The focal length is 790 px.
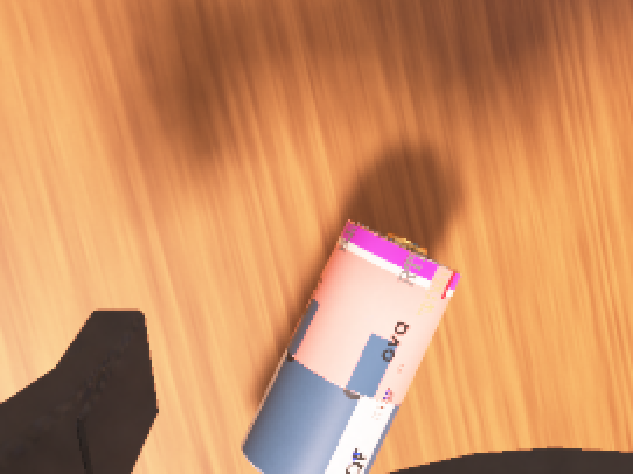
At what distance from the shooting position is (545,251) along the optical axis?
185 millimetres

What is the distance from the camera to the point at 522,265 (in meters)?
0.184

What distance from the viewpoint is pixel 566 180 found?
0.183 metres

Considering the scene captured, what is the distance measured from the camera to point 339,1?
0.540 ft

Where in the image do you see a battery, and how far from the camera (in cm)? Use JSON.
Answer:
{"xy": [349, 363], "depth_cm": 15.2}

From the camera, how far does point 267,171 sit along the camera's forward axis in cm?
16.8

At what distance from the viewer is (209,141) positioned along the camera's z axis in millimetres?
164

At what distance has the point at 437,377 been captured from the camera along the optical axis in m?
0.184

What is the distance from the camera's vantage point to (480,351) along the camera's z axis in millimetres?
185
